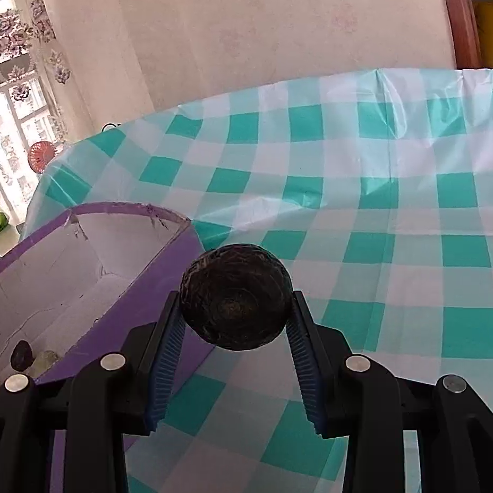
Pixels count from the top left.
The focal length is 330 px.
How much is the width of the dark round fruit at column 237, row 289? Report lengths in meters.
0.039 m
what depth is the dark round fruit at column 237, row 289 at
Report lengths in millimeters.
108 mm
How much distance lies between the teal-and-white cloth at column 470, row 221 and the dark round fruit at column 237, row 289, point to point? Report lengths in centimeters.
36.2 cm
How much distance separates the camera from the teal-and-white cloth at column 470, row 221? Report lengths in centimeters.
32.7 cm
